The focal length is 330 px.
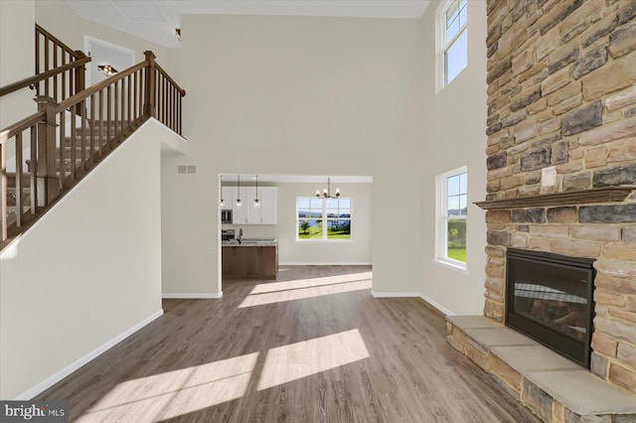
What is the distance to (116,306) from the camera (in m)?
3.64

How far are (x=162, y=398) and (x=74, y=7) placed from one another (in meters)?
6.77

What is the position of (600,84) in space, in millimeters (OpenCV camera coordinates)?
(1963, -880, 2271)

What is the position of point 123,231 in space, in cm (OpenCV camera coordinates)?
(-225, 24, 379)

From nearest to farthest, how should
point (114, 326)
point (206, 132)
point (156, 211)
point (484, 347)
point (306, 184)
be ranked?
point (484, 347), point (114, 326), point (156, 211), point (206, 132), point (306, 184)

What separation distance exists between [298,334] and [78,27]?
22.0 ft

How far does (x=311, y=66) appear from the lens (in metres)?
5.83

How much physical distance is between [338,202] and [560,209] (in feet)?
25.2

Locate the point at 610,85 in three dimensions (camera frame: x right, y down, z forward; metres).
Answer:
(1.97, -0.85, 2.20)

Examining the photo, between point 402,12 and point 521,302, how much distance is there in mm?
5082

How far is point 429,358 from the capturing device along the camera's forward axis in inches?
128

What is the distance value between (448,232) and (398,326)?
5.86 ft

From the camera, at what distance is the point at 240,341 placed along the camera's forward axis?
3.77 meters

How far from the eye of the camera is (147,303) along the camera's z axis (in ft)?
14.3

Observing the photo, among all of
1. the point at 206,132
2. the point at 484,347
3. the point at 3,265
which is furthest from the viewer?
the point at 206,132

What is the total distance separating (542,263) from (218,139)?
5044mm

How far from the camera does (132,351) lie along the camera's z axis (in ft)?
11.3

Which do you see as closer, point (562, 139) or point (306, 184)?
point (562, 139)

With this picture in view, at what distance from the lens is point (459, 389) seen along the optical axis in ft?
8.75

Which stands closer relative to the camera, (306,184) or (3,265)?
(3,265)

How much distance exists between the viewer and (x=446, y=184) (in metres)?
5.24

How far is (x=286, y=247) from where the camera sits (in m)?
10.0

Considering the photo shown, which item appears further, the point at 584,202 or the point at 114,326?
the point at 114,326
